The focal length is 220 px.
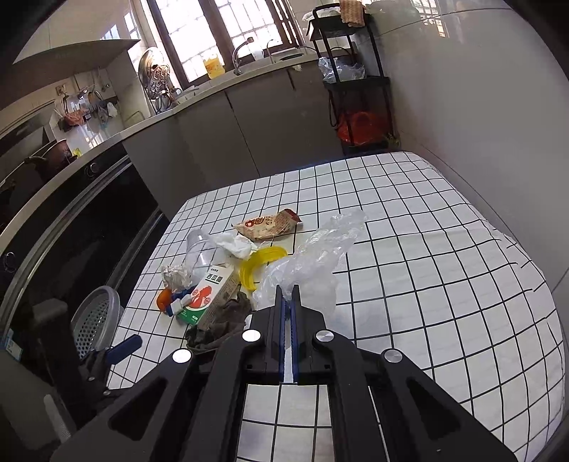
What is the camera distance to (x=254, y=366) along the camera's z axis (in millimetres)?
69

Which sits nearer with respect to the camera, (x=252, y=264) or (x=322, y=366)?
(x=322, y=366)

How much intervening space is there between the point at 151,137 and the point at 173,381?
119.1 cm

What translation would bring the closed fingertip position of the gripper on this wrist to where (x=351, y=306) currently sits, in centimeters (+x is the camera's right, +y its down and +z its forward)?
(7.6, 3.9, 11.4)

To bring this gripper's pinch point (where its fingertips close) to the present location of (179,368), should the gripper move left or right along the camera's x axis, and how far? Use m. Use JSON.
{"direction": "left", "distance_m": 0.037}

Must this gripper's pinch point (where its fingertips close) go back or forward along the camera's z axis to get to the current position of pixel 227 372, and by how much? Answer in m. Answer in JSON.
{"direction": "back", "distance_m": 0.070}

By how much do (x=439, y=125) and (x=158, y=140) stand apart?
121.1 centimetres

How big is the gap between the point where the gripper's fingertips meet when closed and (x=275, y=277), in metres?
0.020

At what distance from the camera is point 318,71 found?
0.867m

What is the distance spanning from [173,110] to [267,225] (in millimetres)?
1174

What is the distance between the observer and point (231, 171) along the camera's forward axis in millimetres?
1319

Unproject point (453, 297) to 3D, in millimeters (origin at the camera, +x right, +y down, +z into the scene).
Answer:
(198, 64, 197)

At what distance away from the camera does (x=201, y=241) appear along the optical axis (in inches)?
17.64

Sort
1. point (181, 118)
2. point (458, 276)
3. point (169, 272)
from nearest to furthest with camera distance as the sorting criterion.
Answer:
point (458, 276) → point (169, 272) → point (181, 118)

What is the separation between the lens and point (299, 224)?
1.261ft

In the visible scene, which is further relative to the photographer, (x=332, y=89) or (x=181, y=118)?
(x=181, y=118)

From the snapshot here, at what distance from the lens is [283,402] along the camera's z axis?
0.592 feet

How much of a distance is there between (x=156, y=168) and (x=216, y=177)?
48.8cm

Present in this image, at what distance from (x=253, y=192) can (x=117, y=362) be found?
462 millimetres

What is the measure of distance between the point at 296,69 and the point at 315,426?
1.287 metres

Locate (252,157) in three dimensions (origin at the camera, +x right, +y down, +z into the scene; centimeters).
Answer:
(-20.2, -51.6, 125.1)

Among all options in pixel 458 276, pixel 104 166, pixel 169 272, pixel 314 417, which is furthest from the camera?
pixel 104 166

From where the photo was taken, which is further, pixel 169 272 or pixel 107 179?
pixel 107 179

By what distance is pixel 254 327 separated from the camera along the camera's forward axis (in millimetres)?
90

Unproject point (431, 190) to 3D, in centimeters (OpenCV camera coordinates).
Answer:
(27.8, -10.0, 34.0)

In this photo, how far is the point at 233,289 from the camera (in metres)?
0.310

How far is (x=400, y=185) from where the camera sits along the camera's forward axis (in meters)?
0.380
